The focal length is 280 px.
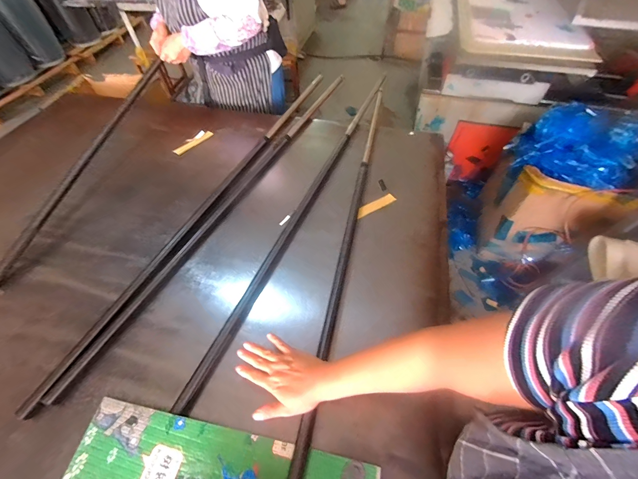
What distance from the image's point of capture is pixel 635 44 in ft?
4.093

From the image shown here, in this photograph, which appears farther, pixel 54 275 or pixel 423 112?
pixel 423 112

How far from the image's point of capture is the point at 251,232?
714 millimetres

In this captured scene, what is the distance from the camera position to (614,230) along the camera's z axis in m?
1.034

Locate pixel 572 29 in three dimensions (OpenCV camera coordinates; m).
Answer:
(0.926, -0.765, 1.015)

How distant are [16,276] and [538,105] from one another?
1982 millimetres

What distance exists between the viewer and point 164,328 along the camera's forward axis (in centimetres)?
59.2

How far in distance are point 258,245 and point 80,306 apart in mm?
408

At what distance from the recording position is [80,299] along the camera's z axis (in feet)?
2.059

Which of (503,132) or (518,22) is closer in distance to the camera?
(518,22)

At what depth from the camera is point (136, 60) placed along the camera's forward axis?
2.013 m

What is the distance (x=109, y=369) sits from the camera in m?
0.555

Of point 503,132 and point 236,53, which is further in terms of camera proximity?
point 503,132

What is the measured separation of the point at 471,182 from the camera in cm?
172.8

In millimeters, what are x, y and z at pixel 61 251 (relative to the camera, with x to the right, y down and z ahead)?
(-650, 29, 701)

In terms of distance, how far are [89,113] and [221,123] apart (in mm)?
412

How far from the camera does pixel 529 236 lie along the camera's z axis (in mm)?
1242

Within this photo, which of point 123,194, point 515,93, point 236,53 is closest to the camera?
point 123,194

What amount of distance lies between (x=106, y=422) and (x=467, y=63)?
5.482 ft

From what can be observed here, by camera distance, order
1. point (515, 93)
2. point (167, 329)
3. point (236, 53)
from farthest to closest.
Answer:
point (515, 93) → point (236, 53) → point (167, 329)

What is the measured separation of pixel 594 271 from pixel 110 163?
1618 millimetres

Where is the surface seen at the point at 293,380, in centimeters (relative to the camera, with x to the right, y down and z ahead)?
(-4.3, 23.8, 46.9)

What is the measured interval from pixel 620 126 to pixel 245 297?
141.7 centimetres
